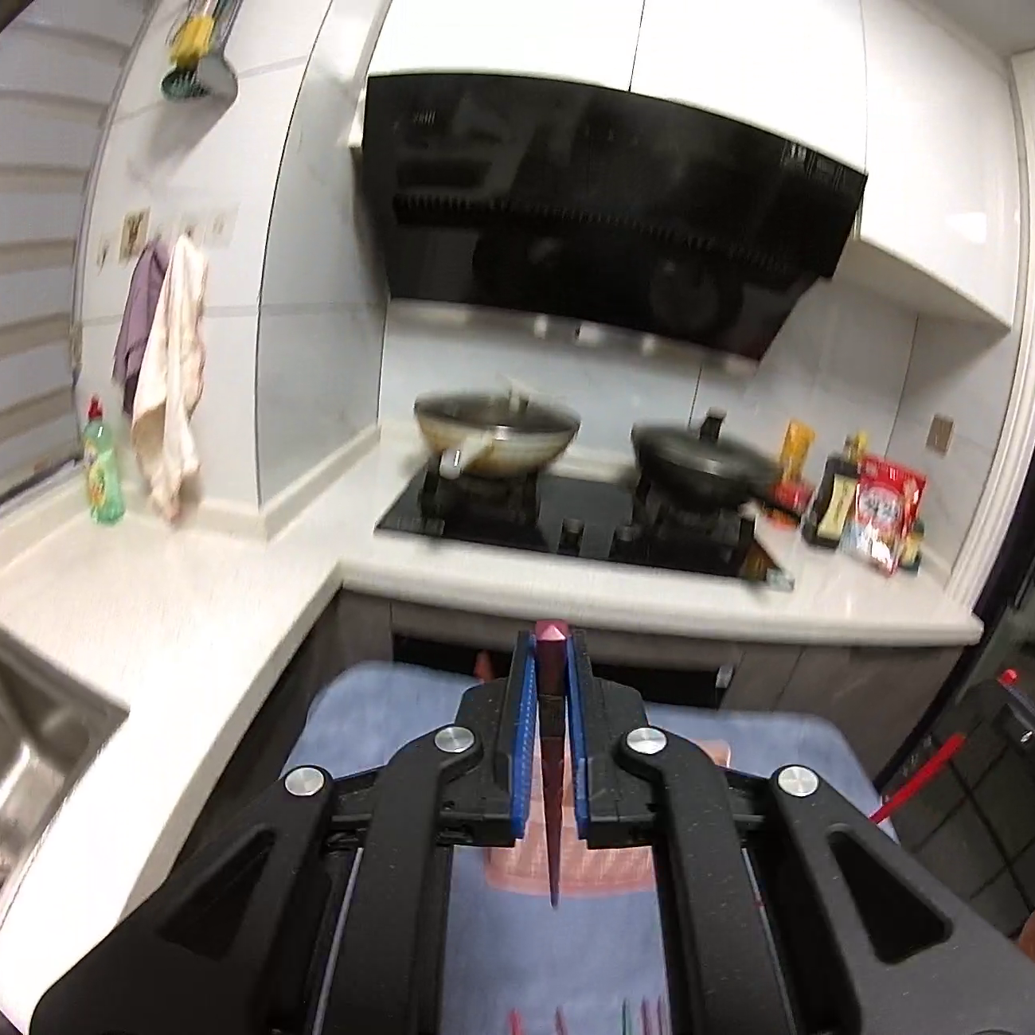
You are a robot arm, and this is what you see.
As seen in the frame, should the wok be carried up or down to reach the pink perforated utensil basket at 606,865?
=> down
Moving the black pan at 697,462 toward the wok: is that a move to the left or to the right in this view?
=> left
which way does the pink perforated utensil basket at 606,865 move in the image to get to the black pan at 697,462, up or down?
=> up
Imagine the robot picked up the pink perforated utensil basket at 606,865 and placed it at the wok. Would it have moved the object closer to the camera or farther from the camera?
=> farther
Judging by depth from the camera, is the black pan at 697,462 farther or closer than the pink perforated utensil basket at 606,865?
=> farther
